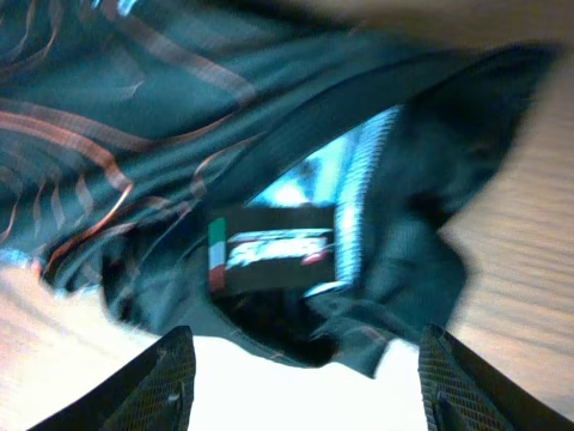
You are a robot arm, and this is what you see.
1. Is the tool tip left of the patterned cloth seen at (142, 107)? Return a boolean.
False
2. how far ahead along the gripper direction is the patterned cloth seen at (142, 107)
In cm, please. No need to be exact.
11
